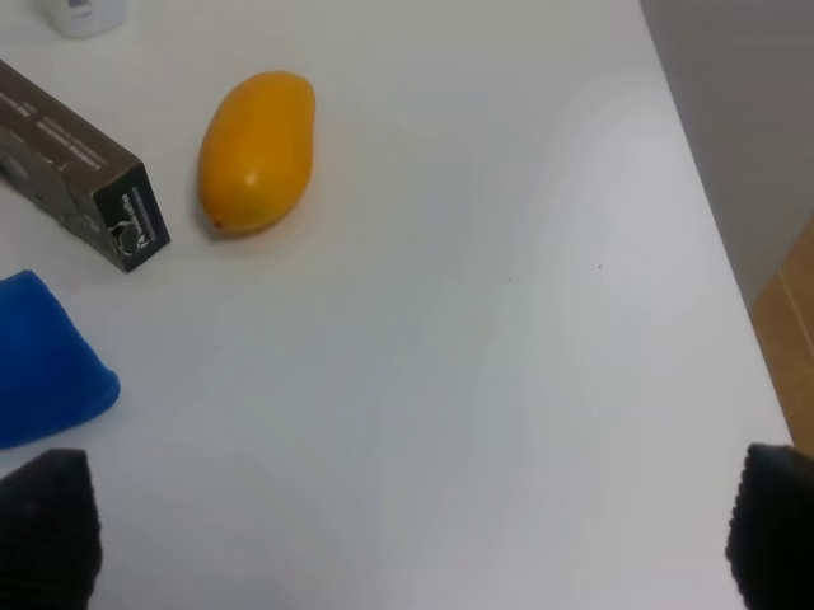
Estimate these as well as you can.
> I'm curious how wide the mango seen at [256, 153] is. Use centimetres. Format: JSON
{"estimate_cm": 6.7}
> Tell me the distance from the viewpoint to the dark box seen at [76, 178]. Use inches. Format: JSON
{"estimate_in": 16.0}
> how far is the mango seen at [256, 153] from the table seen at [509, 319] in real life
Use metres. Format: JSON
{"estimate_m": 0.173}
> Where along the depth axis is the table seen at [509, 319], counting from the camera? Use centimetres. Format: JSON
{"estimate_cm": 43.9}
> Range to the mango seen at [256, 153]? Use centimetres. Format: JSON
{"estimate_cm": 43.9}
